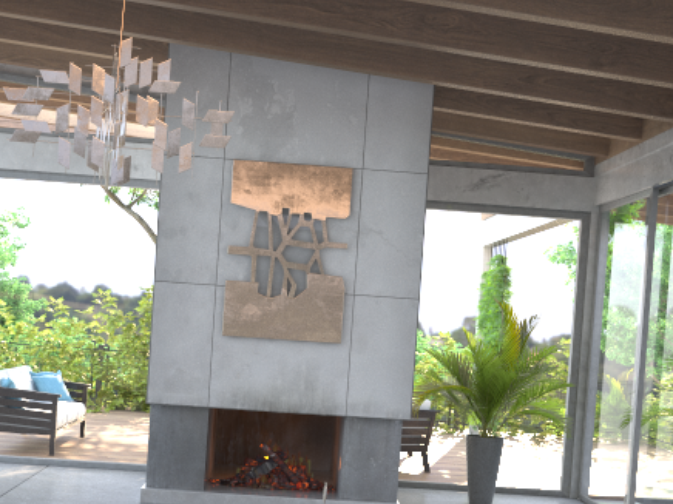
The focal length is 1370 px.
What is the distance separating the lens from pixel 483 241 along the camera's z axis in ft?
42.0

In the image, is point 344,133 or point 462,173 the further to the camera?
point 462,173

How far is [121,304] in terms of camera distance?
1263cm

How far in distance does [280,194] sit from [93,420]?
336 cm

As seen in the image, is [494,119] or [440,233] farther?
[440,233]

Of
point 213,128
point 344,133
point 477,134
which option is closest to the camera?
point 213,128

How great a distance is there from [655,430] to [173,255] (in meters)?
3.99

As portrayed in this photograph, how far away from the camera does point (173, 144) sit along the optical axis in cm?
505

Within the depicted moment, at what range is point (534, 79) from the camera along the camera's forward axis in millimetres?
10095

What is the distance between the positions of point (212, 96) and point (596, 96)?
114 inches

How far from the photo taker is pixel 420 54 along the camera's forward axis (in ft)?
33.0

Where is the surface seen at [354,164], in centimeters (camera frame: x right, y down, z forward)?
(14, -67, 1062)

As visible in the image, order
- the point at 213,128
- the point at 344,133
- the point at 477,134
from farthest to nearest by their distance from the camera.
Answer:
1. the point at 477,134
2. the point at 344,133
3. the point at 213,128

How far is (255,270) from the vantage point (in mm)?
10512

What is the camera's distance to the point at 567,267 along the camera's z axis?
12827 millimetres

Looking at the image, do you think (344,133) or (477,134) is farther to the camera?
(477,134)

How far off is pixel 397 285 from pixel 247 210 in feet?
4.23

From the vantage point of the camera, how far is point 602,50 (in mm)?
8927

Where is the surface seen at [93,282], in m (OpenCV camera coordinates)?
(-2.23, 0.29, 12.62)

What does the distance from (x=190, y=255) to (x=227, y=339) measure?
27.9 inches

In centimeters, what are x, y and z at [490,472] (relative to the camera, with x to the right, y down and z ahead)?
(132, 189, 1159)

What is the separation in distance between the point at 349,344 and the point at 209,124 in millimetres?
1997

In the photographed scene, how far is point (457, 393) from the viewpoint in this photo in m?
12.2
